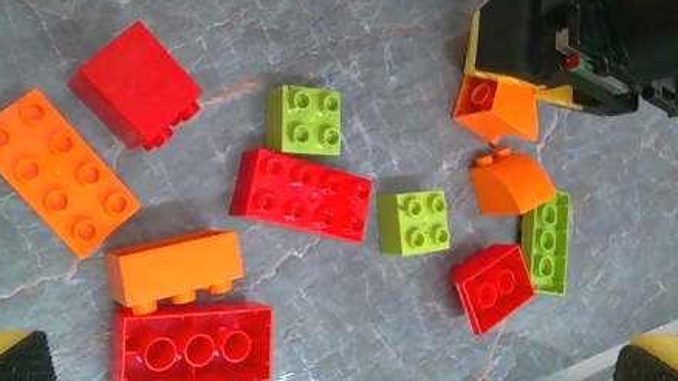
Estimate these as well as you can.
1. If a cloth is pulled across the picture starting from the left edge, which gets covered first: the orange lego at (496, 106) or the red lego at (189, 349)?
the red lego
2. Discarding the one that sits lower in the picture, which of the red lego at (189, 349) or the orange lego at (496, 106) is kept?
the orange lego
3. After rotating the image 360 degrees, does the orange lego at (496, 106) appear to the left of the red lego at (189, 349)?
no
